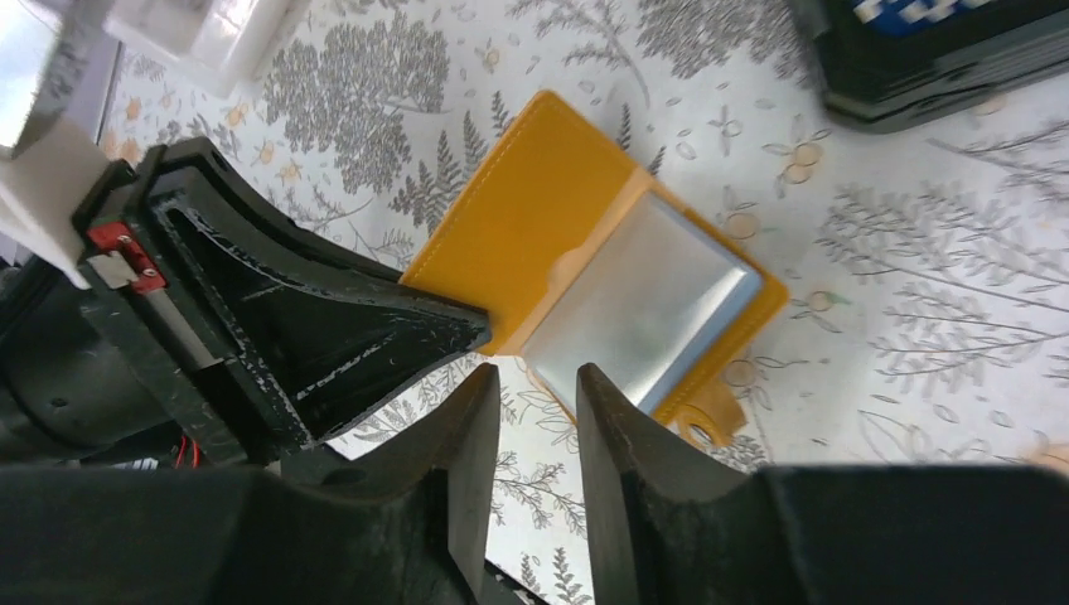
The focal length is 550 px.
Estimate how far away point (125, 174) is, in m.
0.16
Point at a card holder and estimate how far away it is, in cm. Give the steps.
Location: (566, 240)
Edges: (469, 183), (738, 406)
Size in pixels = sqrt((738 - 469)**2 + (406 - 183)**2) = 349 px
True size ~ 13.7 cm
Depth = focal length * true size / size in pixels = 550 * 13.7 / 349 = 21.6 cm
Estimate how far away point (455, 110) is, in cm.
29.4
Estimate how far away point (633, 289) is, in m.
0.22
